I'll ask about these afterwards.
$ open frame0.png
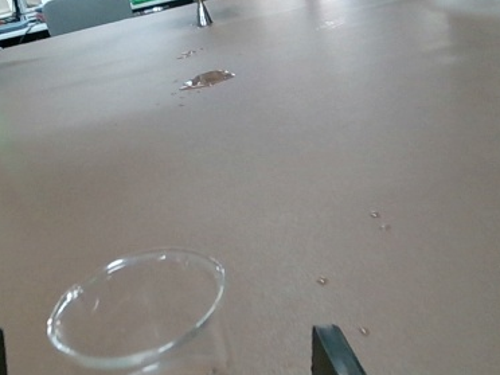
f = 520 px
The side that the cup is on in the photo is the left.
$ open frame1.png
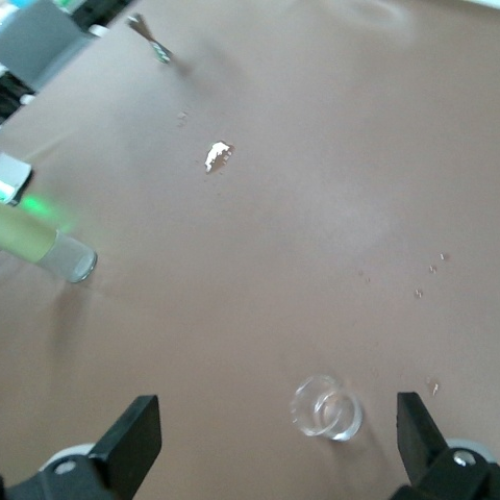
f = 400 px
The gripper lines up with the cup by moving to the right.
